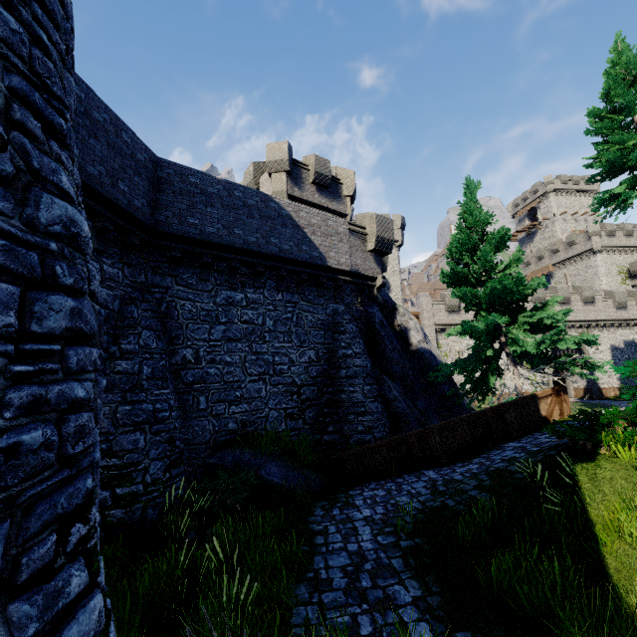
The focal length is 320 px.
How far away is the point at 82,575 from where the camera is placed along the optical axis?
3.19 metres

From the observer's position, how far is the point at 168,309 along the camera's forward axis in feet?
33.5

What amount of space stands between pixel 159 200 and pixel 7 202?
8.20 m

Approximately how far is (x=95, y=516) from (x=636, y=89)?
88.5ft

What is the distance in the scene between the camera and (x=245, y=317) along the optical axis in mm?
11750

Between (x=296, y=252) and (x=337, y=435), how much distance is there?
7.56 metres

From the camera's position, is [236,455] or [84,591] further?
[236,455]

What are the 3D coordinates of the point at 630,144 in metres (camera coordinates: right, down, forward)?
(15.80, -8.79, 16.12)

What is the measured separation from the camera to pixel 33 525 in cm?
271

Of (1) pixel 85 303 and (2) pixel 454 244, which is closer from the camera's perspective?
(1) pixel 85 303

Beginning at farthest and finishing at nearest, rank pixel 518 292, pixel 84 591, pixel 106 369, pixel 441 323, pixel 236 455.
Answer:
1. pixel 441 323
2. pixel 518 292
3. pixel 236 455
4. pixel 106 369
5. pixel 84 591

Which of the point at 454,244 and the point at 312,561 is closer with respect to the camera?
the point at 312,561

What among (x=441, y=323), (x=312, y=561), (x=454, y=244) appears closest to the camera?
(x=312, y=561)

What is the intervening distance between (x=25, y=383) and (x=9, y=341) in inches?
15.6

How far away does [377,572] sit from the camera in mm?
5305

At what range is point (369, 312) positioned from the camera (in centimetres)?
1538

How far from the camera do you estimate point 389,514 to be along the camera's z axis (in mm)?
7332

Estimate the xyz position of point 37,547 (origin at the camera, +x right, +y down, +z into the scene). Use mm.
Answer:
(-2450, 1999, 2775)

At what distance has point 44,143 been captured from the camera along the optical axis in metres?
3.42

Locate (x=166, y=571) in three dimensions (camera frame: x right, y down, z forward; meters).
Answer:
(-2.50, 4.17, 5.25)

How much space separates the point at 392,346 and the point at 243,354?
708 centimetres

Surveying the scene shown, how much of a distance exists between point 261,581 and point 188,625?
1.19 m

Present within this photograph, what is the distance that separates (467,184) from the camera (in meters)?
14.1
